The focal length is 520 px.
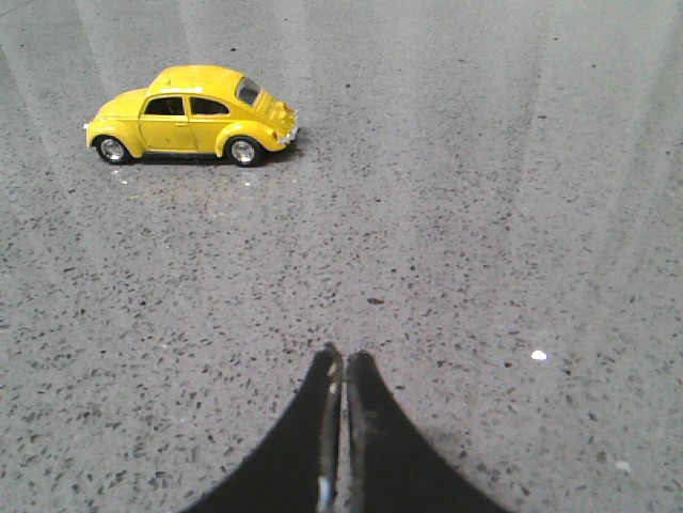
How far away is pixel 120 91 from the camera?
355 mm

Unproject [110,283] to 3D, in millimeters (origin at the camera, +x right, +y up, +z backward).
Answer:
(-91, -15, -203)

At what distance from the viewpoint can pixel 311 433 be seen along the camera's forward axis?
0.079 meters

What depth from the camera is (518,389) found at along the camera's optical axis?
0.520 feet

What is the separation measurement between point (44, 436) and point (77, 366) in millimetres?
25

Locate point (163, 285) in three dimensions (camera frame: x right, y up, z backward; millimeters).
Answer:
(-70, -16, -201)

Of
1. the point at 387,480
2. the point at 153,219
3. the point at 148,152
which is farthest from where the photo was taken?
the point at 148,152

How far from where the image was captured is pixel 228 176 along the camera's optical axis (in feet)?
0.863

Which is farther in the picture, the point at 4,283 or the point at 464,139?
the point at 464,139

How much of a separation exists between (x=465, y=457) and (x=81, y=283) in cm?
15.3

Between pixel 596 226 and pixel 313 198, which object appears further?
pixel 313 198

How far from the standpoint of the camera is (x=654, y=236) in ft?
0.702

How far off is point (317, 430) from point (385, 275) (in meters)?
0.123

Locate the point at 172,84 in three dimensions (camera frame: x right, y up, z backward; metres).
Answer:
(-0.085, 0.079, -0.258)

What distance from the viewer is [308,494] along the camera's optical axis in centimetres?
6.4

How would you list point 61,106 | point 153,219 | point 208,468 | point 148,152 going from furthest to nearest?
point 61,106 → point 148,152 → point 153,219 → point 208,468

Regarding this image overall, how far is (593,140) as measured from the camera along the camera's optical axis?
0.279 metres

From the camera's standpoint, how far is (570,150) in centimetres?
27.1

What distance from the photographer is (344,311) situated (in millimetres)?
186

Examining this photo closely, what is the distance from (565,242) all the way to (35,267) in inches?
8.41

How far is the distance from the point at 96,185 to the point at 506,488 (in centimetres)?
22.6

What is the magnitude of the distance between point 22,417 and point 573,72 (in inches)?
14.18

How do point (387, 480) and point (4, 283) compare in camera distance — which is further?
point (4, 283)
